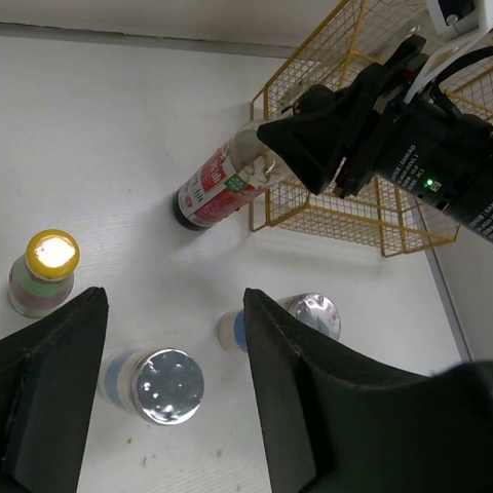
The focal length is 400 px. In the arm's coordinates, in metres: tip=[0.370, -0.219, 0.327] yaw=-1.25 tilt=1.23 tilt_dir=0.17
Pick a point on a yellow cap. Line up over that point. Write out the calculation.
Yellow cap: at (51, 251)
Spot straight below the gripper: (67, 352)
Gap right in the picture ≈ -0.037 m
Gap up in the picture ≈ 0.049 m
Picture right, in the arm's axes = (cos(yaw), sin(yaw)) = (cos(-1.25), sin(-1.25)) = (0.315, -0.949)
Picture up, in the arm's axes = (-sin(yaw), cos(yaw)) = (0.949, 0.315)
Move = gap right × picture right + gap up × picture up = -0.037 × (0.315, -0.949) + 0.049 × (0.949, 0.315) = (0.035, 0.051) m
Target = tip + move = (0.370, -0.219) + (0.035, 0.051) = (0.405, -0.168) m
Distance to move = √(0.035² + 0.051²) = 0.062 m
Lined up before moving (within 0.02 m)? 0.062 ≥ 0.02, so no
